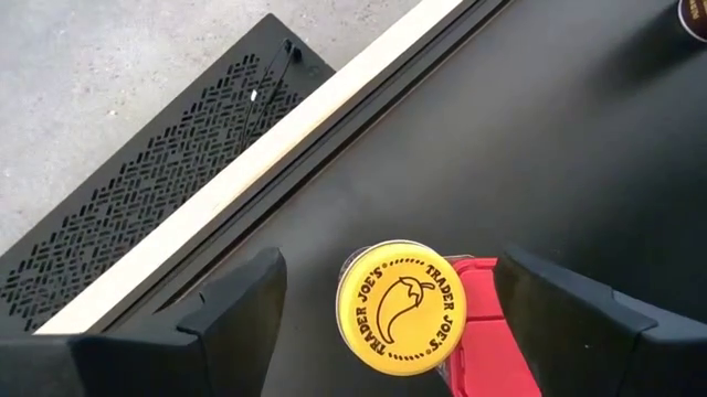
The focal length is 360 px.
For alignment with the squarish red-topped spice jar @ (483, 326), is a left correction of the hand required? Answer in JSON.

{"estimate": false}

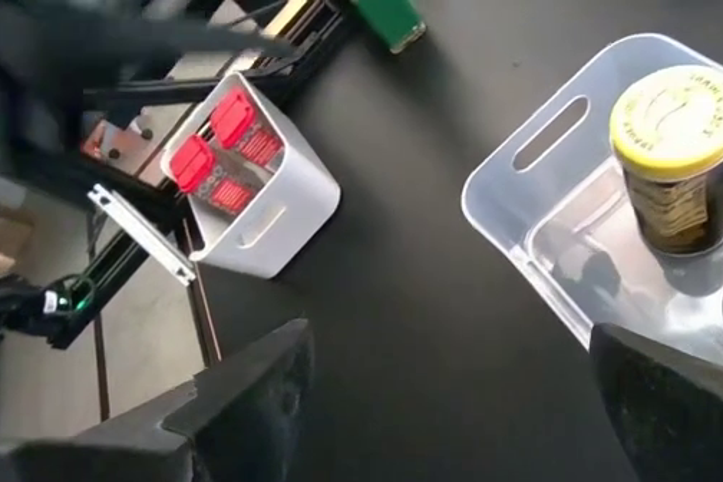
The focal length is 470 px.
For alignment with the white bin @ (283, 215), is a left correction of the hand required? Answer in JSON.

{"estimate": true}

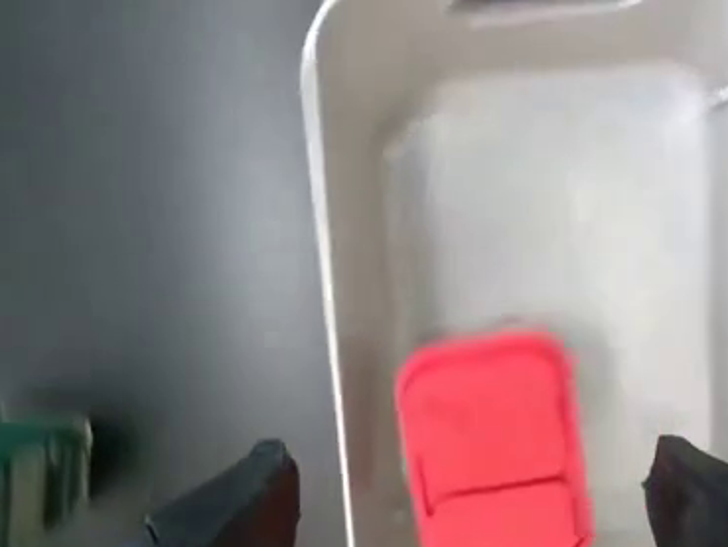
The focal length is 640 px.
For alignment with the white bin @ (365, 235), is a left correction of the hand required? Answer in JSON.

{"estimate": true}

